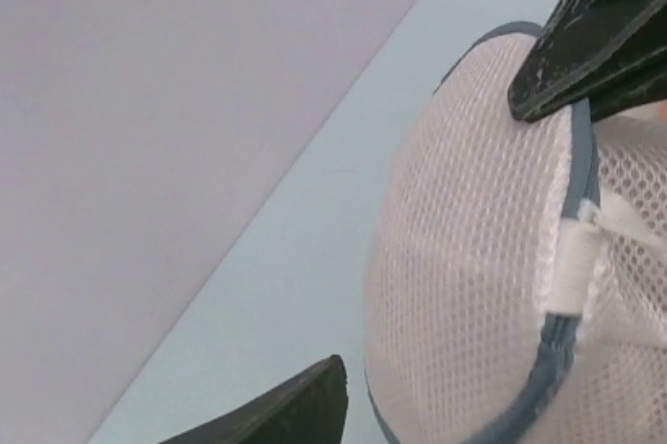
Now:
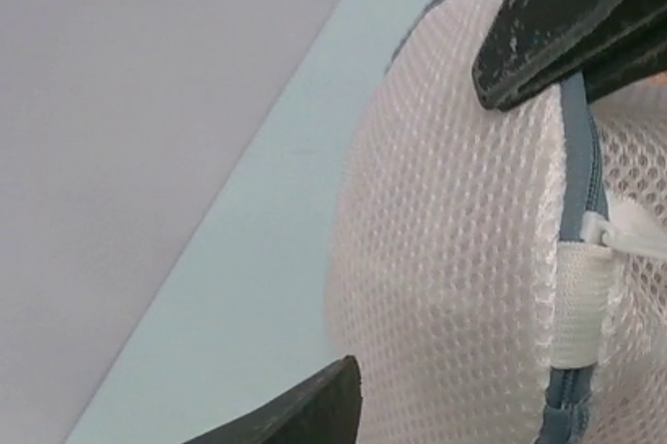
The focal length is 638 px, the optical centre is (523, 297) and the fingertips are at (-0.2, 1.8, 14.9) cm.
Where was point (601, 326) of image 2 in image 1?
[587, 286]
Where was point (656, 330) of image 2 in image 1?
[634, 307]
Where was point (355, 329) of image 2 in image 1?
[393, 290]
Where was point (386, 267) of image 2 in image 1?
[425, 239]
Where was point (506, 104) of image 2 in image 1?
[531, 118]
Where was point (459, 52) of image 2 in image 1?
[498, 78]
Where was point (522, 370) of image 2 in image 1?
[525, 312]
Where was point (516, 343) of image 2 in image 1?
[522, 292]
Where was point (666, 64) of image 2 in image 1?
[653, 97]
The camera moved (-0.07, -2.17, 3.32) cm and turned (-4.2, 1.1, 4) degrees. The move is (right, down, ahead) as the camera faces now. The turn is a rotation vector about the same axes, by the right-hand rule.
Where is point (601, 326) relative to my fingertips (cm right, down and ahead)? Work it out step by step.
Match in image 1: (587, 286)
Lens distortion: small
Without the rotation = (587, 286) rotated by (4.2, -1.1, -4) degrees = (572, 235)
Shift in y = 235 - 326 = -91 px
Pixels from centre = 235 - 297 = -62 px
Depth = (focal length · move down - pixels from centre · move ahead) / shift = (638 · (-2.17) - (-62) · 3.32) / (-91) = (-1384.46 - (-205.84)) / (-91) = -1178.62 / (-91) = 13.0 cm
Right of the camera = (x - centre x) · depth / focal length = (601 - 523) · 13.0 / 638 = 1.6 cm
Down from the camera = (y - centre y) · depth / focal length = (326 - 297) · 13.0 / 638 = 0.6 cm
Offset = (right, down, depth) - fingertips = (1.6, 0.6, 13.0) - (-0.2, 1.8, 14.9) = (1.8, -1.2, -1.9) cm
Between the fingers? no
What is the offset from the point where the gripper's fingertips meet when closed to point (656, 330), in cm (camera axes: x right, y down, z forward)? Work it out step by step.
Match in image 1: (634, 307)
Lens distortion: small
Without the rotation = (634, 307) rotated by (4.2, -1.1, -4) degrees = (620, 253)
Shift in y = 253 - 330 = -77 px
Pixels from centre = 253 - 297 = -44 px
Depth = (focal length · move down - pixels from centre · move ahead) / shift = (638 · (-2.17) - (-44) · 3.32) / (-77) = (-1384.46 - (-146.08)) / (-77) = -1238.38 / (-77) = 16.1 cm
Right of the camera = (x - centre x) · depth / focal length = (656 - 523) · 16.1 / 638 = 3.4 cm
Down from the camera = (y - centre y) · depth / focal length = (330 - 297) · 16.1 / 638 = 0.8 cm
Offset = (right, down, depth) - fingertips = (3.4, 0.8, 16.1) - (-0.2, 1.8, 14.9) = (3.6, -1.0, 1.2) cm
Between the fingers? maybe
